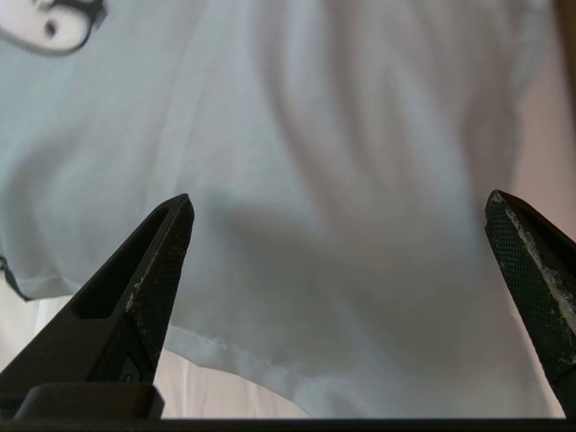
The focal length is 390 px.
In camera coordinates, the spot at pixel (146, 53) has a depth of 0.158 metres.
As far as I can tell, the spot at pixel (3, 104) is 0.160 metres from the camera.
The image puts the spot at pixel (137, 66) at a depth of 0.157 metres.
